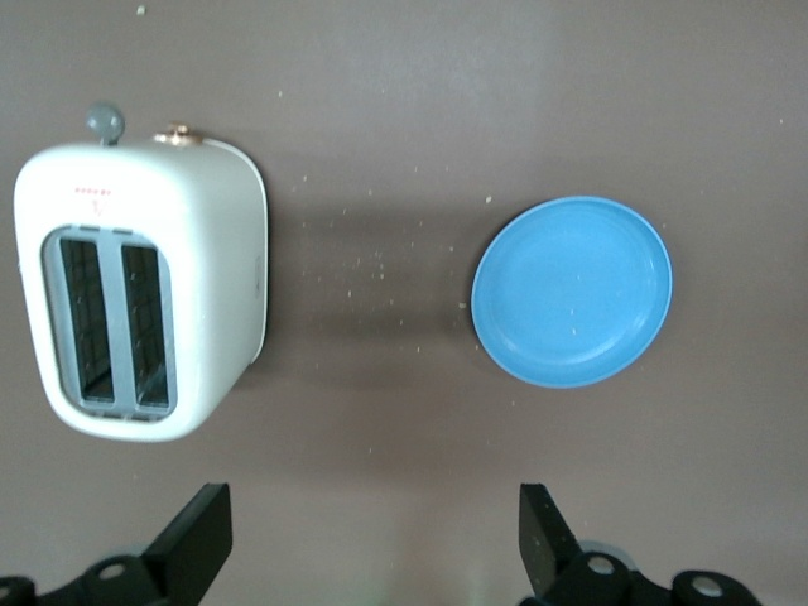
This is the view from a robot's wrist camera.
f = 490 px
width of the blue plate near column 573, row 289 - 7.9in.
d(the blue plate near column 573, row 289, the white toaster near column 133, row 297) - 15.6in.
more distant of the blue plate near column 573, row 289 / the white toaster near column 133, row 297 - The blue plate.
